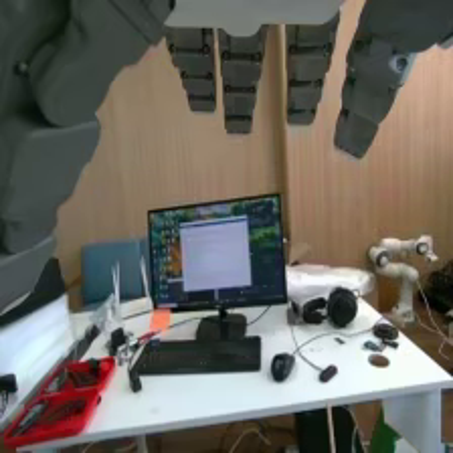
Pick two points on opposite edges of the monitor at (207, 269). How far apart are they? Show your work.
Real size ~ 53.1 cm
Edges: (153, 276), (283, 261)
Size in pixels = sqrt((283 - 153)**2 + (276 - 261)**2) = 131 px
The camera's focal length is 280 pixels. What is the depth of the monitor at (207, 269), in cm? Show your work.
Distance = focal length * real size / size in pixels = 280 * 53.1 / 131 = 113.5 cm
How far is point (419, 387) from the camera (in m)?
0.753
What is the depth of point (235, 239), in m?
1.101
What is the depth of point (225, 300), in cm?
110.3
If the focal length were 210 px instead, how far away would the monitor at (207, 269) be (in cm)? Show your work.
Distance = focal length * real size / size in pixels = 210 * 53.1 / 131 = 85.1 cm
